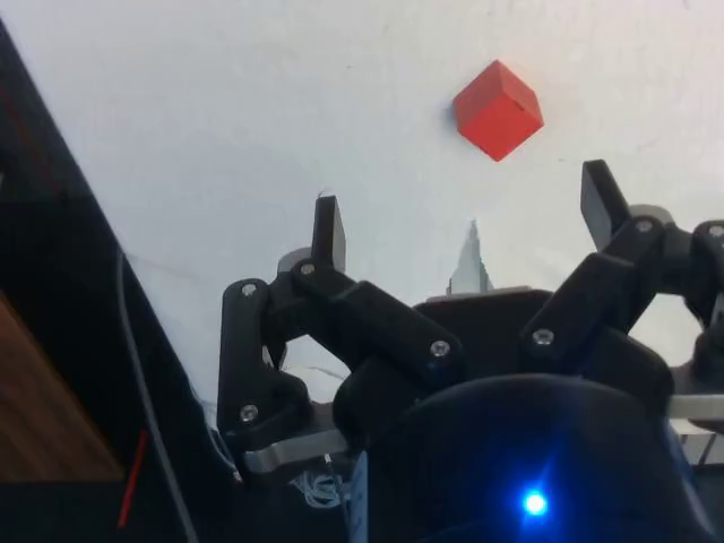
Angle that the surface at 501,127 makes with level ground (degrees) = 3
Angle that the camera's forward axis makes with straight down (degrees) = 45
